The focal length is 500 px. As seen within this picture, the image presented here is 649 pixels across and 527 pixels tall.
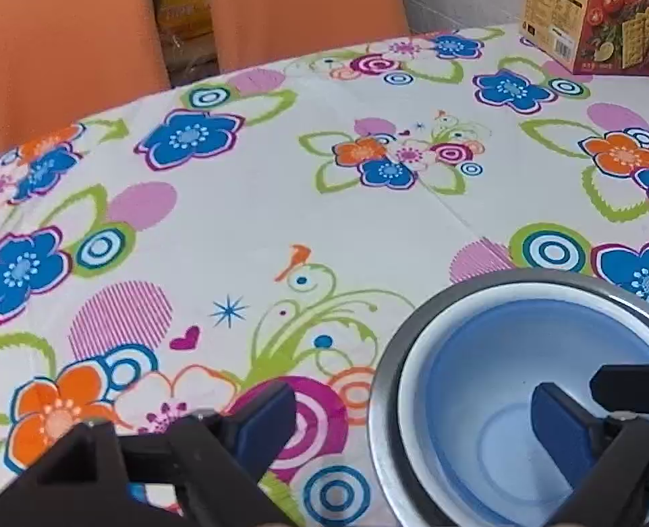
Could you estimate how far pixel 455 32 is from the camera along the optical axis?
0.53 meters

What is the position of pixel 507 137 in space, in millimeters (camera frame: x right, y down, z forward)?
(140, -100, 366)

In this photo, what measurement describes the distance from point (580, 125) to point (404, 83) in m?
0.16

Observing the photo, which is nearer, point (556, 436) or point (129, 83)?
point (556, 436)

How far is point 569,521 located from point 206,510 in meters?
0.06

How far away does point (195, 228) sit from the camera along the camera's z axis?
1.014ft

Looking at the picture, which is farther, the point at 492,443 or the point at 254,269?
the point at 254,269

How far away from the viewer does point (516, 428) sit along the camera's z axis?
0.660 feet

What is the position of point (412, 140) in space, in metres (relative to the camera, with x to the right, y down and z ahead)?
(0.064, -0.093, 0.365)

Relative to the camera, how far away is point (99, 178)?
1.169 feet

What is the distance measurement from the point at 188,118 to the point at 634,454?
40.6cm

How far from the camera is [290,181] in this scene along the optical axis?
336mm

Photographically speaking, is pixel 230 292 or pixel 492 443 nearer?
pixel 492 443

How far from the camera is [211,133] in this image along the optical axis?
1.272 ft

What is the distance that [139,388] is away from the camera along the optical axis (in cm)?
23.1

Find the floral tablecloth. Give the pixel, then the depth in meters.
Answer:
(286, 198), 0.323 meters

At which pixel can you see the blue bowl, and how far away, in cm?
[516, 414], 20.5 cm

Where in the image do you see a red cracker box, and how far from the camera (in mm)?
(624, 2), 390 mm

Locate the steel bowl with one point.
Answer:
[409, 347]

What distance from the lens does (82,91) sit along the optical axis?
0.74 m

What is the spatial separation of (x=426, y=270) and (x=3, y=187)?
35.5 centimetres
